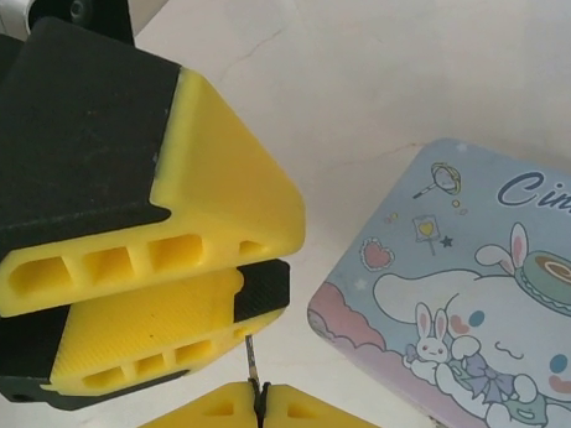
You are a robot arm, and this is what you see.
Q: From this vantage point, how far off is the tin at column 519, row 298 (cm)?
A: Roughly 21.5 cm.
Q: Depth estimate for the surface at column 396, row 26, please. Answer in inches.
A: 17.2 in or so.
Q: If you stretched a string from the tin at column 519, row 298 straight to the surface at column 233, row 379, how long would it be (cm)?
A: It comes to 19.0 cm.
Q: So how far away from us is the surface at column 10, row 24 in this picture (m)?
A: Its depth is about 0.130 m.
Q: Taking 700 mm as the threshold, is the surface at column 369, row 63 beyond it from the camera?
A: no
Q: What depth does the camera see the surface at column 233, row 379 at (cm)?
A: Approximately 32.3 cm.
